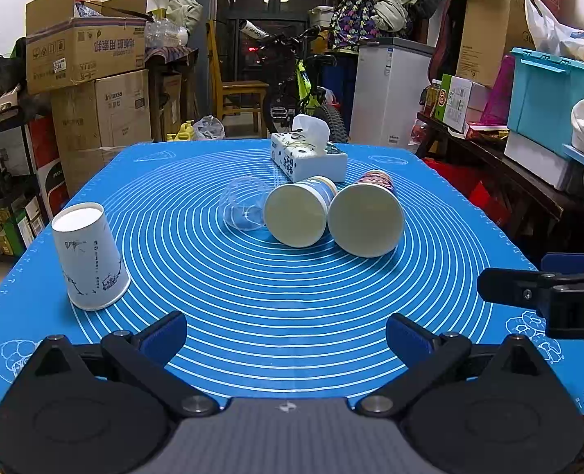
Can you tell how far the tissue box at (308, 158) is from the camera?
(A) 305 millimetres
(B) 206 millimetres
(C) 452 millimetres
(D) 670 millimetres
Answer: C
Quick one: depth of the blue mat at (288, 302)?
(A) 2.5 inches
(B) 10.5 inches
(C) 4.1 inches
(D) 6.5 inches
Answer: B
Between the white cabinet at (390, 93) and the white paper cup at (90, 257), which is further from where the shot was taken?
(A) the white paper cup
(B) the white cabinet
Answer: B
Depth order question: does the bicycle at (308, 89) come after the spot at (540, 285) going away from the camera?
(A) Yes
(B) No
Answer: A
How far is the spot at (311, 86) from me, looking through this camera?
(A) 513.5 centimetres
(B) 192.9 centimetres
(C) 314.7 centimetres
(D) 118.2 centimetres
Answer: D
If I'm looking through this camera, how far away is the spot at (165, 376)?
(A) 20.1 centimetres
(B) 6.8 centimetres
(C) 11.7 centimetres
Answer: B
